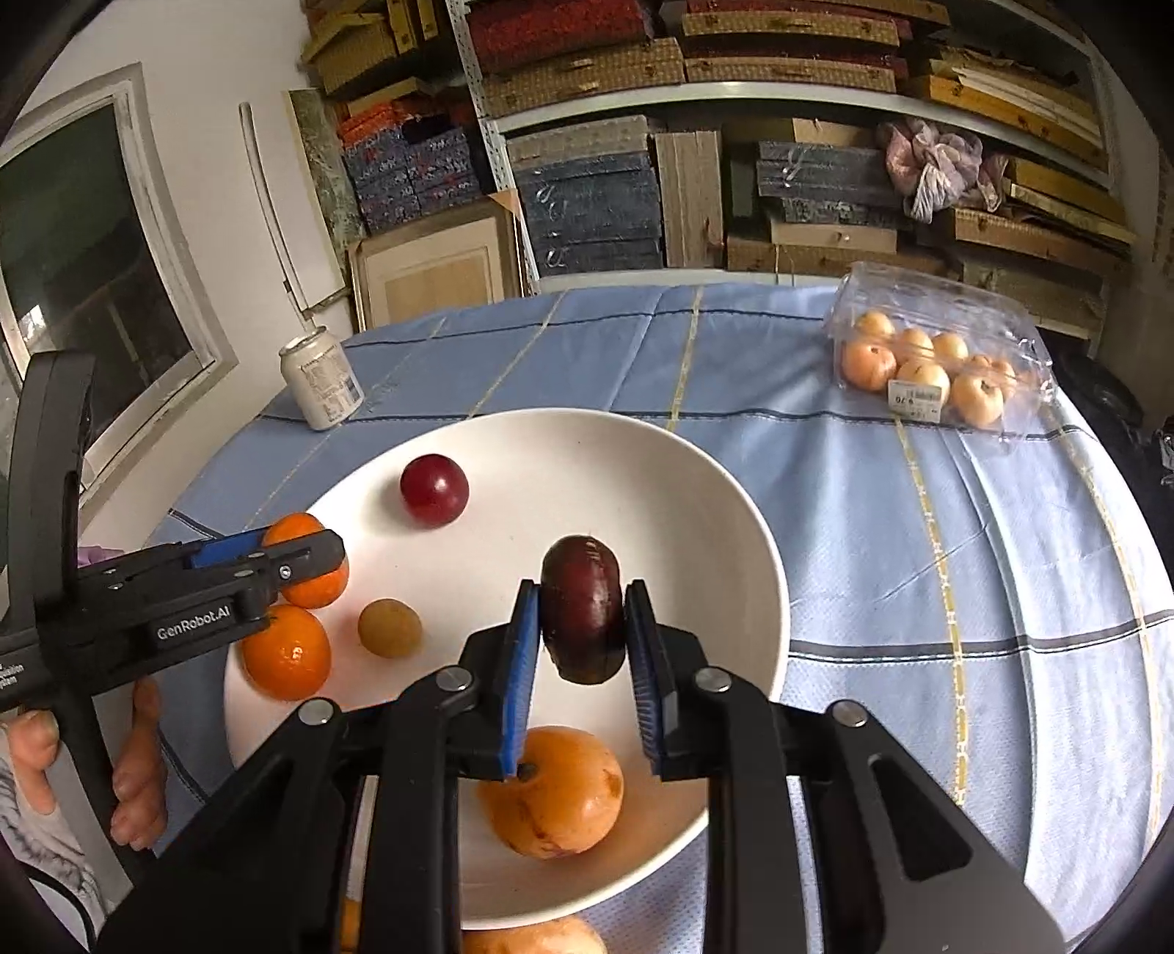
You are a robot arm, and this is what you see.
### Which is the far one, the small tan fruit at x=389, y=627 or the red plum?
1) the red plum 2) the small tan fruit
1

### Does a 3 in opening suffice to grasp the red plum across its width?
1) Yes 2) No
1

### Of the two, the white plate and the dark purple fruit at x=582, y=595, which one is farther back?
1) the dark purple fruit 2) the white plate
2

### Of the white drink can and the large orange fruit at x=555, y=792, which sits deeper in the scene?
1) the large orange fruit 2) the white drink can
2

